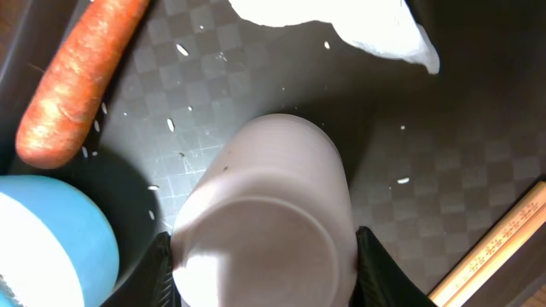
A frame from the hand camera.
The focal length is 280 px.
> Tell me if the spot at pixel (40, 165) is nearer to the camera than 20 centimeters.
yes
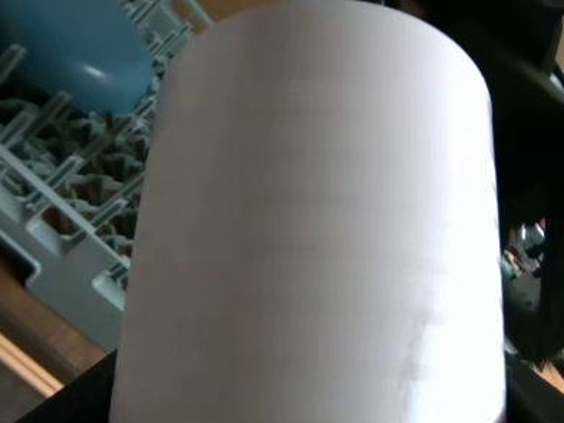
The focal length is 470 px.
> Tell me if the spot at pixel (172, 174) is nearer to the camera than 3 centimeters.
no
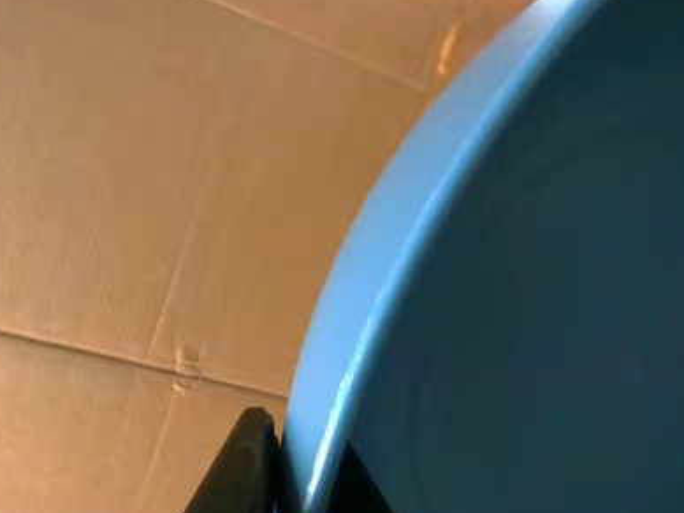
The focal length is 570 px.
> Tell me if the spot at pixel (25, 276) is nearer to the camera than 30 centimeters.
no
